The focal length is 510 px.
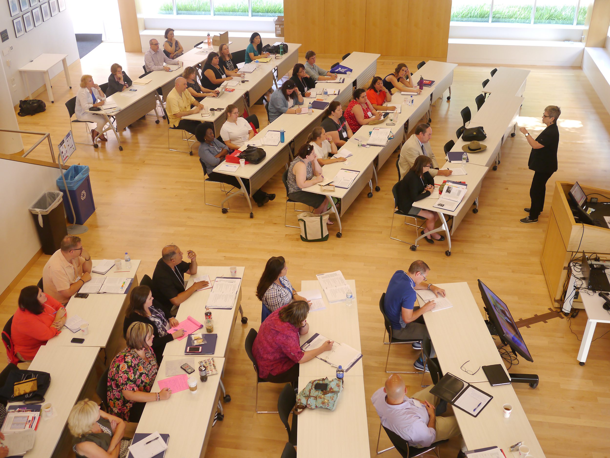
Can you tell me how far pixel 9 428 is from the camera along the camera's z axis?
3.97 meters

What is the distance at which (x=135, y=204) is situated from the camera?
315 inches

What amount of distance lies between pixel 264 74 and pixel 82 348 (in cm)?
726

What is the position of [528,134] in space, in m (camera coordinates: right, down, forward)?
(3.18, -1.34, 7.25)

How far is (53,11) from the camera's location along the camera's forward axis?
12.0 metres

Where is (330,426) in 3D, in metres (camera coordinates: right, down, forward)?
(0.19, 1.51, 3.91)

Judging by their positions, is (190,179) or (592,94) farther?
(592,94)

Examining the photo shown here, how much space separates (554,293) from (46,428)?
17.9 feet

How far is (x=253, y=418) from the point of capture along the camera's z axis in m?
4.86

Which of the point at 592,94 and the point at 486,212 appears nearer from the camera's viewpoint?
the point at 486,212

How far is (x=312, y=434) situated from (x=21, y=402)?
2417 millimetres

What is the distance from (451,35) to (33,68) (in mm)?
10308

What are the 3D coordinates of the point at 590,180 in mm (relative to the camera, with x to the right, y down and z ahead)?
(4738, -798, 8453)

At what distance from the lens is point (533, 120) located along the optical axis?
10.3m

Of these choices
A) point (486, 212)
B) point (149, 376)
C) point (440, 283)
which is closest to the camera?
point (149, 376)

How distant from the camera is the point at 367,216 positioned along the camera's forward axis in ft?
25.3

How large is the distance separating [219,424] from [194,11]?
13.1m

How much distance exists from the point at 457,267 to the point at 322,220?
6.21 feet

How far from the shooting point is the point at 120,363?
4242 mm

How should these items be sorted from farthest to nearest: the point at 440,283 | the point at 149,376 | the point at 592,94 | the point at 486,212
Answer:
the point at 592,94
the point at 486,212
the point at 440,283
the point at 149,376

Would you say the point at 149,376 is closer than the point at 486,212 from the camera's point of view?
Yes

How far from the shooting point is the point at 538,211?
7.43 meters

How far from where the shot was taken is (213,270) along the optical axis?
563cm
